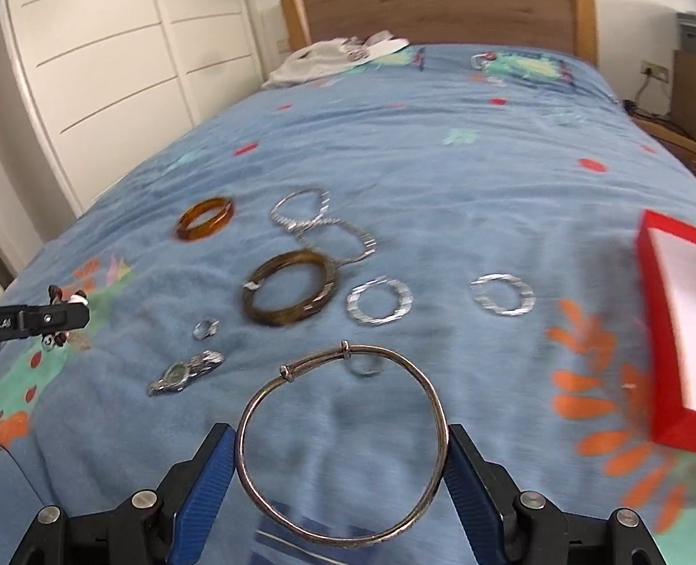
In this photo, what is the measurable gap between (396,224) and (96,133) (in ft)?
4.215

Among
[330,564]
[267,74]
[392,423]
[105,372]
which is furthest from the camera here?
[267,74]

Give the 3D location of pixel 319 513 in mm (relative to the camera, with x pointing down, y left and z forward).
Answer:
(109, 13, 142)

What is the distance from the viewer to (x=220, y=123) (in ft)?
3.008

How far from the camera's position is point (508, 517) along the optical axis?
59 millimetres

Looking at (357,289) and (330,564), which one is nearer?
(330,564)

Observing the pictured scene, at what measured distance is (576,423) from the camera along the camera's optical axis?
0.150 meters

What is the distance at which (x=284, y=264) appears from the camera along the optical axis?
29.3 cm

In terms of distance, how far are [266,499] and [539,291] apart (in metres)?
0.217

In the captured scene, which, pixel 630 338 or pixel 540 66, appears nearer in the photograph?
pixel 630 338

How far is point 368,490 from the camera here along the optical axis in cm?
14.7

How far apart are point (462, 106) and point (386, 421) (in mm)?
678

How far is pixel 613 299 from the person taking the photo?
20.6cm

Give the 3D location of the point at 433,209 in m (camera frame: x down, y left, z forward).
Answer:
(-0.069, -0.078, 0.316)

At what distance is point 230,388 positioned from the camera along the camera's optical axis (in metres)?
0.210

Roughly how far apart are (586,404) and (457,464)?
0.121 meters

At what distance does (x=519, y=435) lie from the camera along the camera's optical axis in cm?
15.2

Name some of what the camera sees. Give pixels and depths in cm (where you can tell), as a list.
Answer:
- wooden headboard [434,3]
- small ring [205,328]
- small watch [184,376]: 22.7 cm
- thin silver bangle [435,407]
- open red box [675,433]
- silver chain [325,221]
